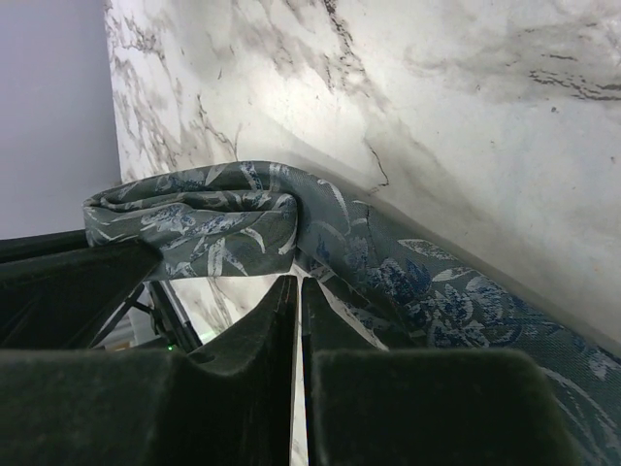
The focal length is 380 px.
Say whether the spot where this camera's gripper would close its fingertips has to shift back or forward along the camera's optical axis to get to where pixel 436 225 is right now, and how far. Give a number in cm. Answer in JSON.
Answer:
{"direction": "back", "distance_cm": 3.7}

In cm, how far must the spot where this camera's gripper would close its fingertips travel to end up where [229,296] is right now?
13.1

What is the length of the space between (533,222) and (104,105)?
525 millimetres

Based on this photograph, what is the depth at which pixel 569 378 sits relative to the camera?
8.3cm

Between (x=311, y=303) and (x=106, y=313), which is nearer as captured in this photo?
(x=311, y=303)

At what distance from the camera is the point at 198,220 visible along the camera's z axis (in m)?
0.138

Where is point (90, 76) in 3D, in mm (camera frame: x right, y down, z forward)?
(-266, -190, 448)

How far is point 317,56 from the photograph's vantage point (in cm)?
13.8

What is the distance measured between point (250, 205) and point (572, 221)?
102mm

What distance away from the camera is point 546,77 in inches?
3.17

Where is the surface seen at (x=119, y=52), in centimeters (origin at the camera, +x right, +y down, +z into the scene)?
(-18.6, -17.6, 36.1)

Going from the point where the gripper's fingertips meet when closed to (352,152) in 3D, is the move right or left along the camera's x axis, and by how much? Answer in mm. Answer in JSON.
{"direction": "right", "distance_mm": 20}

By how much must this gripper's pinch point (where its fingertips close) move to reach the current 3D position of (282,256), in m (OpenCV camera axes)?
(-0.006, -0.011, 0.002)

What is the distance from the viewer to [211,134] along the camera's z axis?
229 millimetres

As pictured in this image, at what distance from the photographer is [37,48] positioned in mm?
405

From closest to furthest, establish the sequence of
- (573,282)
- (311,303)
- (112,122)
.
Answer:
(573,282) → (311,303) → (112,122)

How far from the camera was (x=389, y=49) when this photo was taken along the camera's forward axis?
0.112 meters

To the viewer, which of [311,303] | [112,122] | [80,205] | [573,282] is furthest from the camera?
[80,205]

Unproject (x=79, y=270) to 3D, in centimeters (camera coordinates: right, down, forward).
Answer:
(-7.9, 1.2, 12.6)

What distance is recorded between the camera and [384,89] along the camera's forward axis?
0.117 metres

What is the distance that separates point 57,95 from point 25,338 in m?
0.429

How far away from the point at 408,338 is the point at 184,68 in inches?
8.52

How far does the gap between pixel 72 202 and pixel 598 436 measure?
610mm

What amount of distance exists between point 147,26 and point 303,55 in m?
0.203

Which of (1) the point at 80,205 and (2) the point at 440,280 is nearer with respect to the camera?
(2) the point at 440,280

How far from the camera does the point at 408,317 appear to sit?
11.4cm
